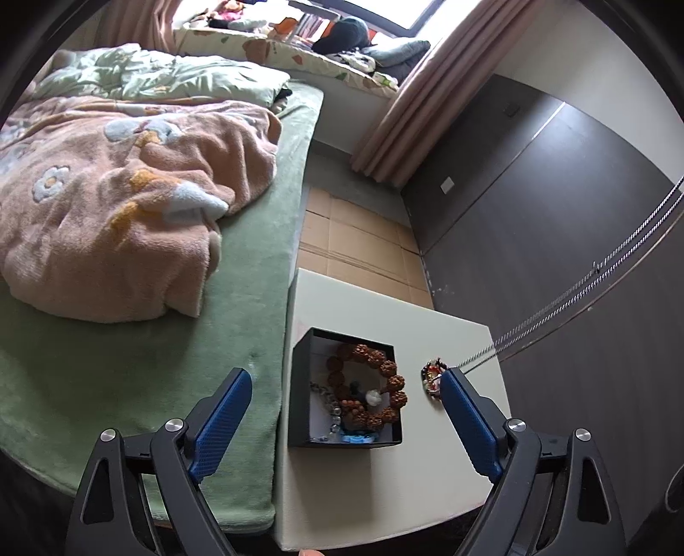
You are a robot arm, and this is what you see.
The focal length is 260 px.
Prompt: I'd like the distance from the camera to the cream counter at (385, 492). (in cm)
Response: 24.6 cm

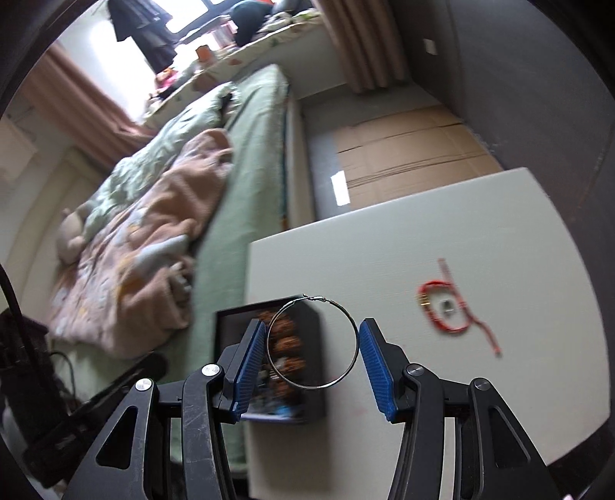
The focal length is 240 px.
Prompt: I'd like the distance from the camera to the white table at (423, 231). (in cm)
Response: 25.3 cm

